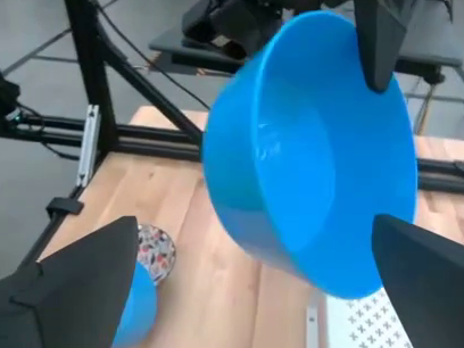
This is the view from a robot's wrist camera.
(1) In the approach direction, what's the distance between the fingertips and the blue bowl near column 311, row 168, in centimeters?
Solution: 8.9
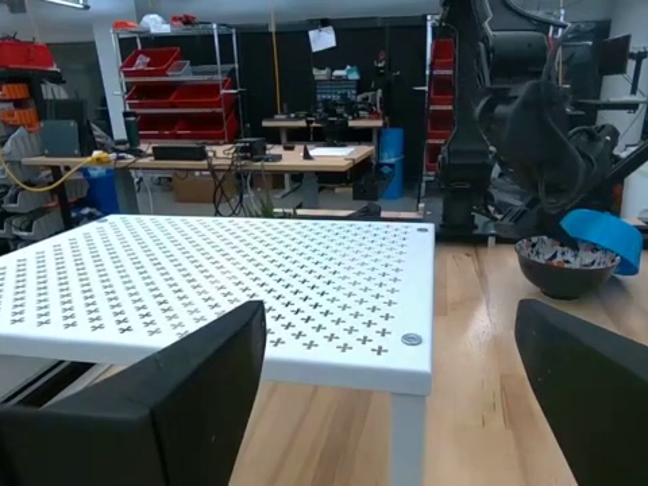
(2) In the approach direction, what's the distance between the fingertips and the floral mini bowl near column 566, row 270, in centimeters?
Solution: 36.0
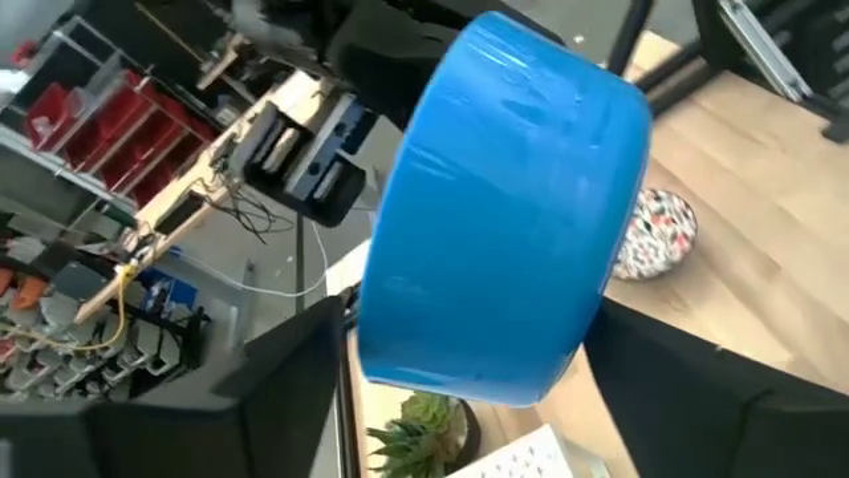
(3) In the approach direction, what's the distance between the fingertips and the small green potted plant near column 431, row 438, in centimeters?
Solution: 26.5
